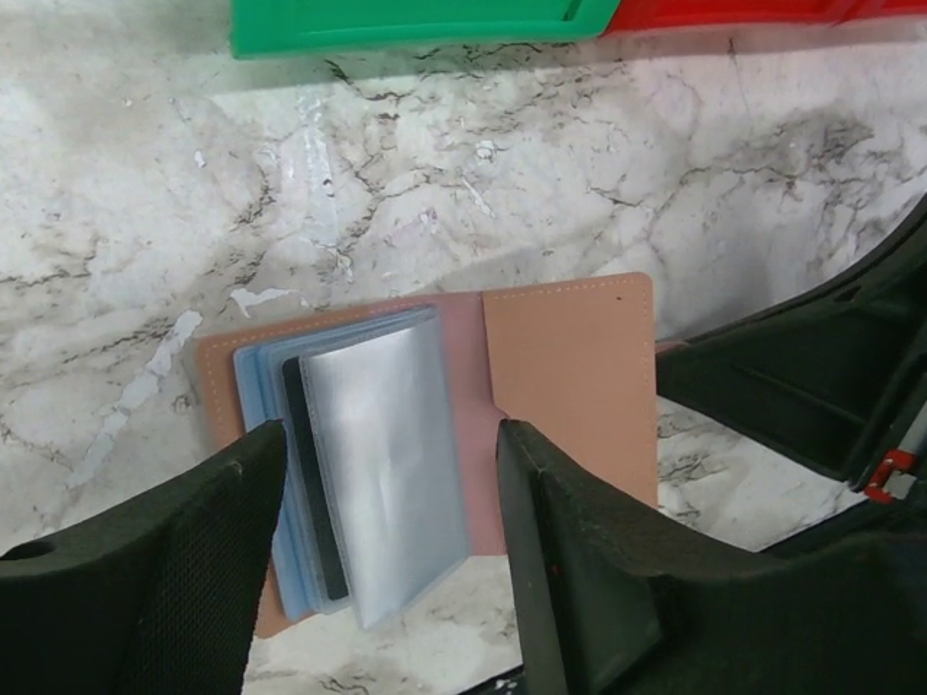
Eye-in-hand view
Direction to move the card holder located at 569,377 so it's aligned with the gripper (right/left, image frame)? Answer: left
Which direction, right or left, gets the card holder located at 569,377 over to the dark credit card located at 303,478? Answer: left
